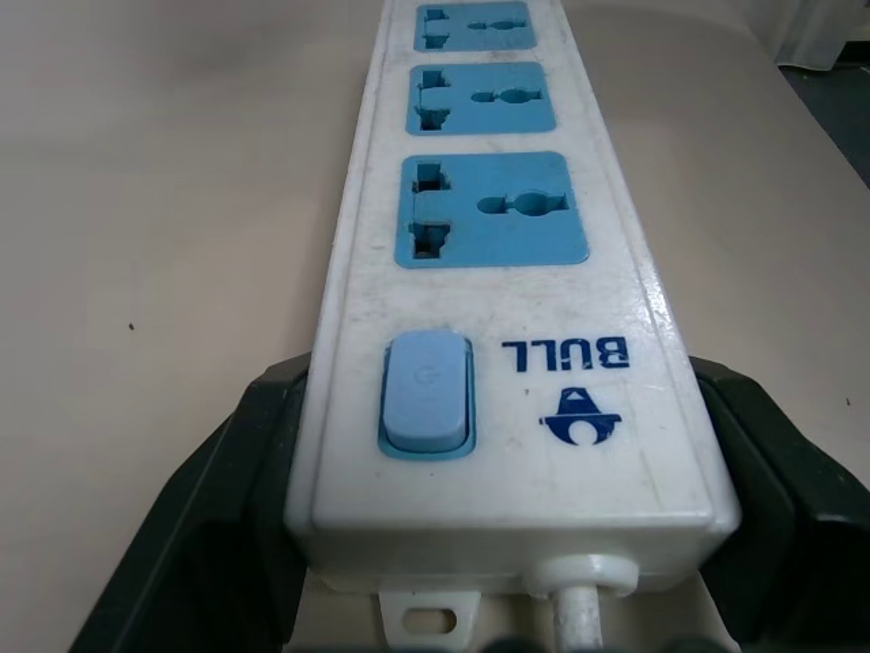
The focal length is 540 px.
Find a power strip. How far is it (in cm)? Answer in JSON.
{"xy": [506, 434], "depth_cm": 6.8}
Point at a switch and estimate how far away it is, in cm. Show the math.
Location: (424, 415)
Opposite edges: (385, 391), (468, 391)
Apparent size = 468 - 385 = 83 px
Real size ≈ 1.1 cm
Distance from the camera = focal length * real size / apparent size = 540 * 1.1 / 83 = 7.2 cm
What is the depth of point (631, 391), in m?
0.071
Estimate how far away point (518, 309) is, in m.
0.080
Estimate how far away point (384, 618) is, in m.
0.079
